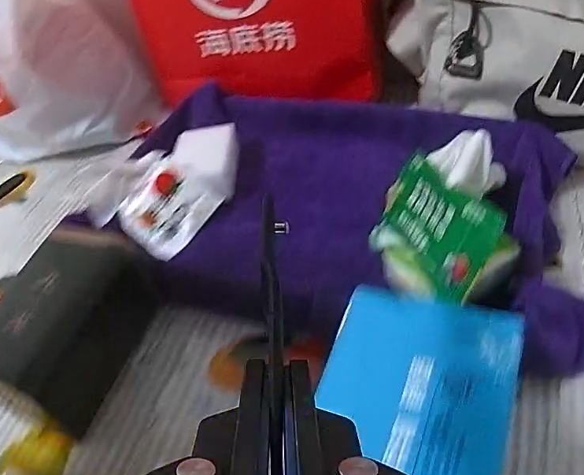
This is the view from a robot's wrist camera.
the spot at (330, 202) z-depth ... 37.3cm
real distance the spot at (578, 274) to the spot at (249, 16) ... 34.3cm
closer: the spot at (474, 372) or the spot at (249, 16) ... the spot at (474, 372)
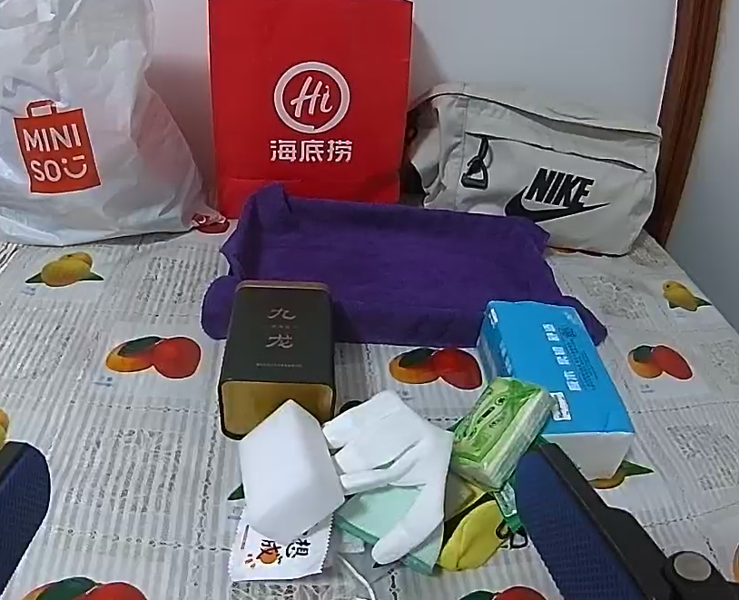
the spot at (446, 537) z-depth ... 32.4cm
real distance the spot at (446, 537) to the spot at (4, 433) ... 33.4cm
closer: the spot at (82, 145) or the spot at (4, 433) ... the spot at (4, 433)
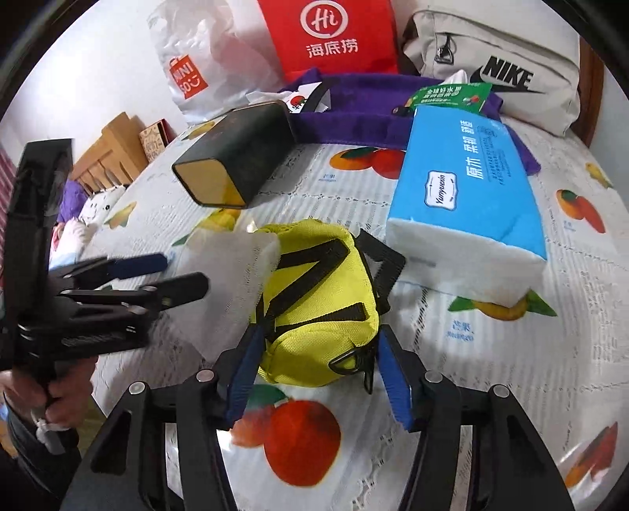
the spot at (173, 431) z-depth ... 11.5cm
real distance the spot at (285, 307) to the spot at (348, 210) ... 9.9cm
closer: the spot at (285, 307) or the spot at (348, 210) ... the spot at (285, 307)
